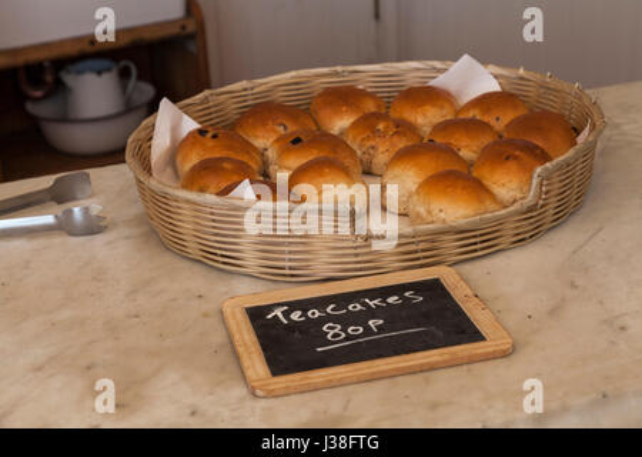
Query: Would you say the white enamel jug at pixel (97, 87) is wider than 0.095 m?
Result: yes
Query: Which is farther out, the white enamel jug at pixel (97, 87) or the bread roll at pixel (450, 199)?
Result: the white enamel jug
Query: Guess the length of the wicker basket at pixel (350, 250).
Result: 0.44 m
Query: What's the range from the camera to the wicker basket at pixel (350, 250)?
Result: 1.14 m
Query: How big is the bread roll at pixel (450, 199) along its longest side?
Result: 0.08 m
